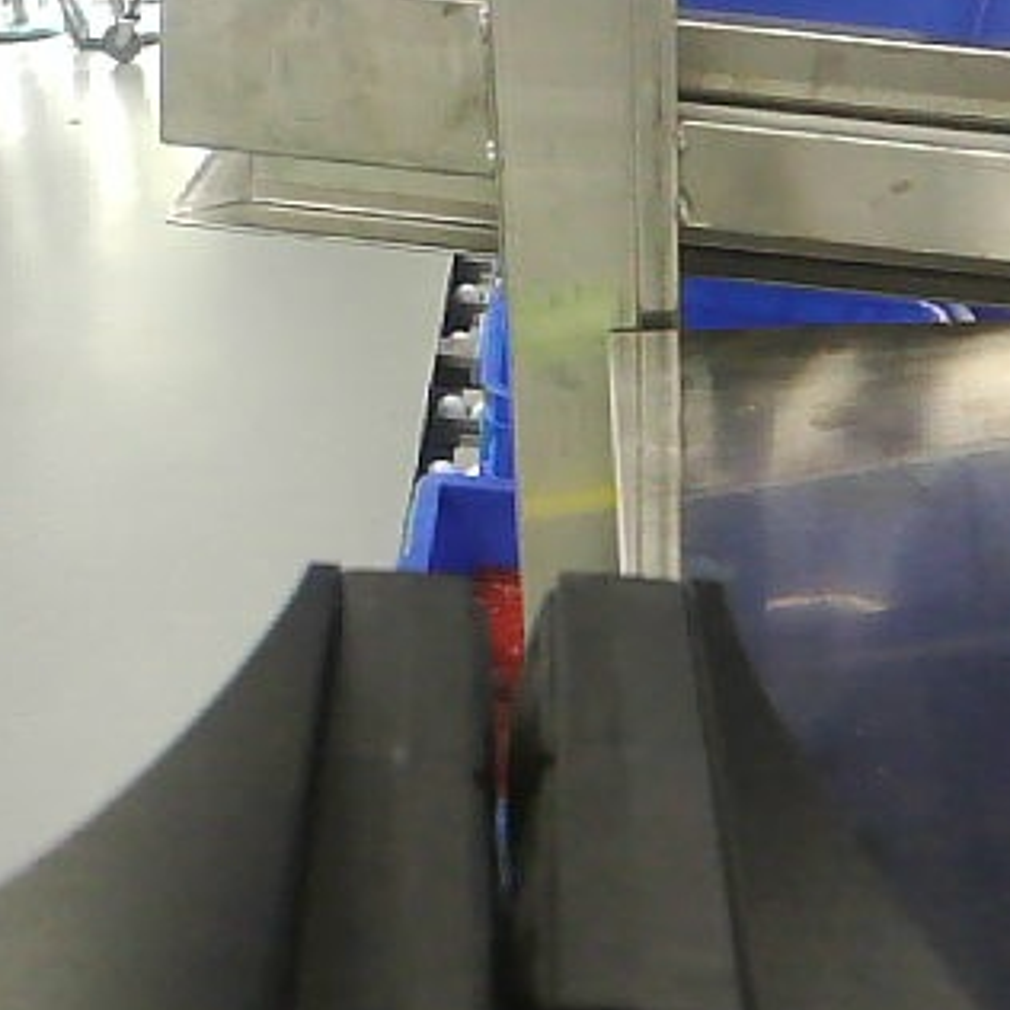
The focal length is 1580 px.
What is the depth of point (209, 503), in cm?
198.1
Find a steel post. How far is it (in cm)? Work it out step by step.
Pixel: (573, 55)
Edge pixels: (495, 129), (671, 126)
Size in the image = sqrt((671 - 495)^2 + (129 - 126)^2) = 176 px
True size: about 6.0 cm
Distance = focal length * true size / size in the image = 1580 * 6.0 / 176 = 53.9 cm
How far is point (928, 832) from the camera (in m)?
0.313
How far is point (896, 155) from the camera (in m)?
0.557
